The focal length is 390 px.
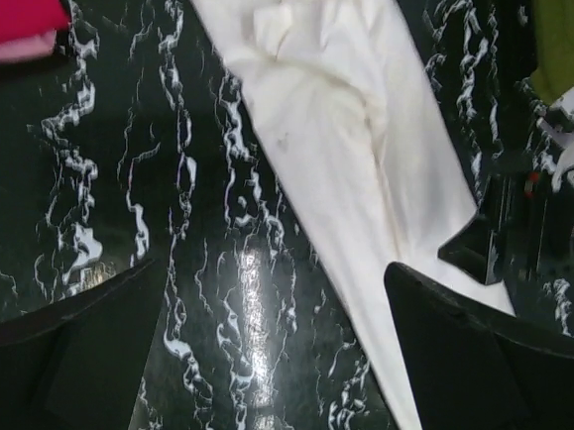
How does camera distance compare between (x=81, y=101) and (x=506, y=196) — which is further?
(x=81, y=101)

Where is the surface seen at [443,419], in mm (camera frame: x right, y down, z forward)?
(40, 53, 98)

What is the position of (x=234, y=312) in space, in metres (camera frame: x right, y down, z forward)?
(-0.057, 0.106, 0.416)

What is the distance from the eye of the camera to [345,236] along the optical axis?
17.86 inches

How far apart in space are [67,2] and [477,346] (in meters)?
0.469

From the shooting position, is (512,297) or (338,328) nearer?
(338,328)

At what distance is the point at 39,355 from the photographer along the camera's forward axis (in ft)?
0.235

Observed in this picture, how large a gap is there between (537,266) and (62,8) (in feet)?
1.676

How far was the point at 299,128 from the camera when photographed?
1.461 feet

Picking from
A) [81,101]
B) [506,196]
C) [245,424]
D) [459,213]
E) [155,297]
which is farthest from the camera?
[459,213]

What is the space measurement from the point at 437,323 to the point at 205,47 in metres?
0.405

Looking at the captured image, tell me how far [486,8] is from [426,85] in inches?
6.11

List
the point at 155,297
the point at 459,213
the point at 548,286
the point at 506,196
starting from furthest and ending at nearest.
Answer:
the point at 548,286, the point at 459,213, the point at 506,196, the point at 155,297

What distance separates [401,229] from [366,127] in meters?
0.132

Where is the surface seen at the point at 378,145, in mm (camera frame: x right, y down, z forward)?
(111, -85, 474)

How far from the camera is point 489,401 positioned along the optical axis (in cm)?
7.7

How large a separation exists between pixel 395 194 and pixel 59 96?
38.3 cm

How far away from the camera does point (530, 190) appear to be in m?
0.329

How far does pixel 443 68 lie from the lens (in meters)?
0.509

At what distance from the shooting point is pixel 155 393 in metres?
0.389

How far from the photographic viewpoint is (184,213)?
407mm

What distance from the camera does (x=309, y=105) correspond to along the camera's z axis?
1.478ft

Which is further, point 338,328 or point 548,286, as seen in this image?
point 548,286
